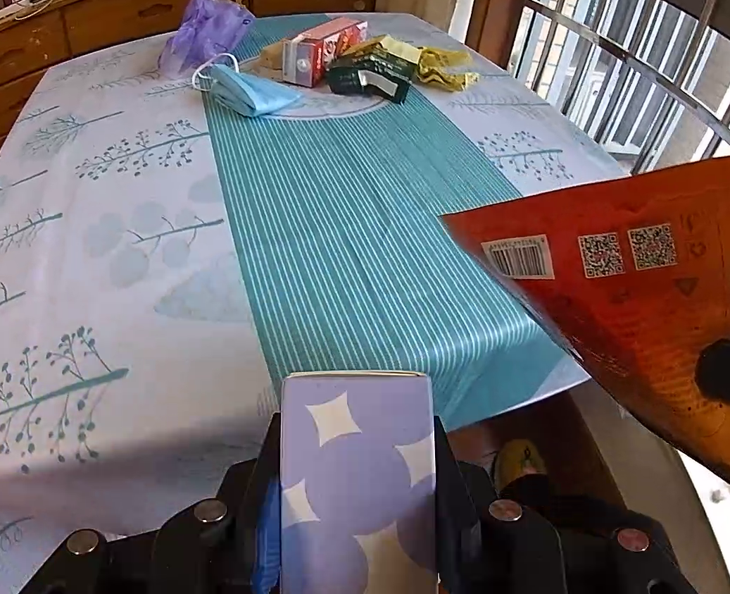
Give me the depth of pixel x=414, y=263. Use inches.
10.9 in
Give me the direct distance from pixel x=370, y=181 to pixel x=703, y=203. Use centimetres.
26.1 cm
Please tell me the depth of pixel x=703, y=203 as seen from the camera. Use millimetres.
89 mm
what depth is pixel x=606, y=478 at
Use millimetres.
770 mm
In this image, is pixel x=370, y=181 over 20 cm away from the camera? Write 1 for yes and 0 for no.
1
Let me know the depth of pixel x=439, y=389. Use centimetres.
26.4 cm
